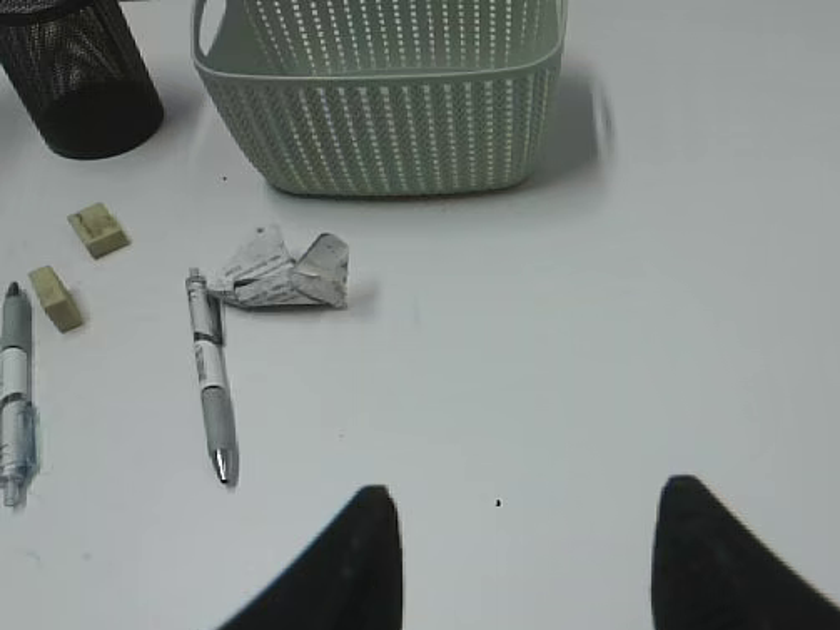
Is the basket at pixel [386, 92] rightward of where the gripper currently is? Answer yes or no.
No
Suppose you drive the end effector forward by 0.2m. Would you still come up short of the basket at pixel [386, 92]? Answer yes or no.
Yes
